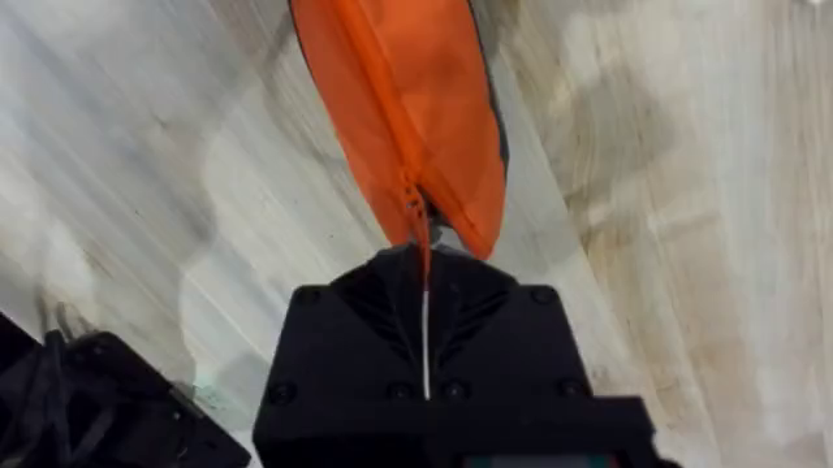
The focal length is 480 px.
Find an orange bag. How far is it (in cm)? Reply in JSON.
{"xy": [392, 50], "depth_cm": 18.7}
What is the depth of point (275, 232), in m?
0.343
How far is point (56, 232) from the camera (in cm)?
34.9
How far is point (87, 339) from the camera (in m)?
0.400
